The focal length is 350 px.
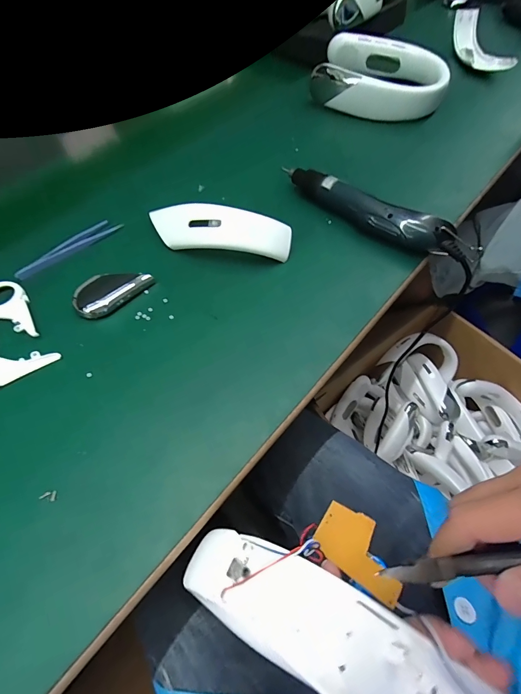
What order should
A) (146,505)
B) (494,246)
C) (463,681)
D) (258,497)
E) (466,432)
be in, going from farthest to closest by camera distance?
(466,432), (494,246), (258,497), (146,505), (463,681)

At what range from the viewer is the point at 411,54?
1.900ft

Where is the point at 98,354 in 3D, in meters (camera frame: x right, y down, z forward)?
(-0.157, 0.007, 0.339)

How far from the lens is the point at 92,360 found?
13.23 inches

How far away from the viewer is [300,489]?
16.95 inches

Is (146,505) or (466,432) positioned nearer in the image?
(146,505)

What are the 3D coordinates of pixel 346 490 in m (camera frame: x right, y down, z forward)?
(0.097, 0.163, 0.396)

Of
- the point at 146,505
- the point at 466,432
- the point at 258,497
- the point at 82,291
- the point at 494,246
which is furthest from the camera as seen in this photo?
the point at 466,432

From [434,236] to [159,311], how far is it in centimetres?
30.5

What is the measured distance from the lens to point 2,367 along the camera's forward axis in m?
0.327

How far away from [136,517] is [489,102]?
0.803m

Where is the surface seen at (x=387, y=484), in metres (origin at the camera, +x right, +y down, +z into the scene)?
(0.151, 0.164, 0.416)

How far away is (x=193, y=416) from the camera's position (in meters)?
0.306

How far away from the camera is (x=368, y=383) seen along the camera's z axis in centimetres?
95.9

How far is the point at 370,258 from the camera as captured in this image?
0.402m

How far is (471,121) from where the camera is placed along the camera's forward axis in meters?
0.577

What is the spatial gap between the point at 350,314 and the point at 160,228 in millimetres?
239

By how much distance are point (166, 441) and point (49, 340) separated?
0.536 ft

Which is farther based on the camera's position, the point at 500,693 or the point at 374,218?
the point at 374,218

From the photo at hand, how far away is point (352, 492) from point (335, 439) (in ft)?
0.260

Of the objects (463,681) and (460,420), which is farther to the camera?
(460,420)

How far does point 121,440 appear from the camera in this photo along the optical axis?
0.293m

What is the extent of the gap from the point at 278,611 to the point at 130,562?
115 millimetres
